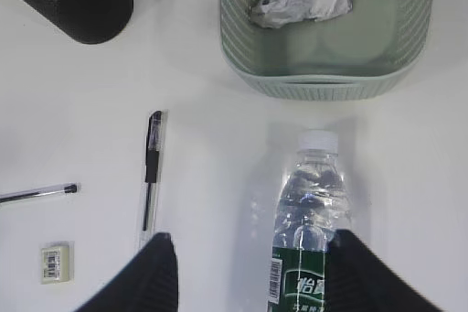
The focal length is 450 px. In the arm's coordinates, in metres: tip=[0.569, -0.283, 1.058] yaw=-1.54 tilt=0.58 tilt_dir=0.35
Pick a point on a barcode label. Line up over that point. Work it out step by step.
Barcode label: pixel (275, 263)
Where the gripper would land: (301, 218)
Offset right in the image ~ -0.020 m
Offset up in the image ~ -0.032 m
Image right, in the arm's axes = (cos(yaw), sin(yaw)) = (cos(-1.54), sin(-1.54)) = (0.031, -1.000)
Image up, in the arm's axes = (-sin(yaw), cos(yaw)) = (1.000, 0.031)
Move = offset right * image right + offset up * image up = -0.020 * (0.031, -1.000) + (-0.032) * (1.000, 0.031) = (-0.033, 0.019) m
Goal = tip + move = (0.569, -0.283) + (-0.033, 0.019) = (0.536, -0.264) m
Length of the move = sqrt((-0.033)**2 + 0.019**2) = 0.038 m
Lined up to begin with (within 0.02 m)? 0.038 >= 0.02, so no
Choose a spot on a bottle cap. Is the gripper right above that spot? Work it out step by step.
Bottle cap: pixel (312, 140)
Where the gripper would land: (301, 218)
Offset right in the image ~ 0.009 m
Offset up in the image ~ 0.061 m
Image right, in the arm's axes = (cos(yaw), sin(yaw)) = (cos(-1.54), sin(-1.54)) = (0.031, -1.000)
Image up, in the arm's axes = (-sin(yaw), cos(yaw)) = (1.000, 0.031)
Move = offset right * image right + offset up * image up = 0.009 * (0.031, -1.000) + 0.061 * (1.000, 0.031) = (0.061, -0.007) m
Goal = tip + move = (0.569, -0.283) + (0.061, -0.007) = (0.630, -0.290) m
Length of the move = sqrt(0.061**2 + (-0.007)**2) = 0.061 m
Lined up (within 0.02 m)? 0.061 >= 0.02, so no
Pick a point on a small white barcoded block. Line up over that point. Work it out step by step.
Small white barcoded block: pixel (54, 256)
Where the gripper would land: (301, 218)
Offset right in the image ~ -0.225 m
Offset up in the image ~ -0.034 m
Image right, in the arm's axes = (cos(yaw), sin(yaw)) = (cos(-1.54), sin(-1.54)) = (0.031, -1.000)
Image up, in the arm's axes = (-sin(yaw), cos(yaw)) = (1.000, 0.031)
Move = offset right * image right + offset up * image up = -0.225 * (0.031, -1.000) + (-0.034) * (1.000, 0.031) = (-0.041, 0.224) m
Goal = tip + move = (0.569, -0.283) + (-0.041, 0.224) = (0.528, -0.059) m
Length of the move = sqrt((-0.041)**2 + 0.224**2) = 0.228 m
Lined up to begin with (within 0.02 m)? 0.228 >= 0.02, so no
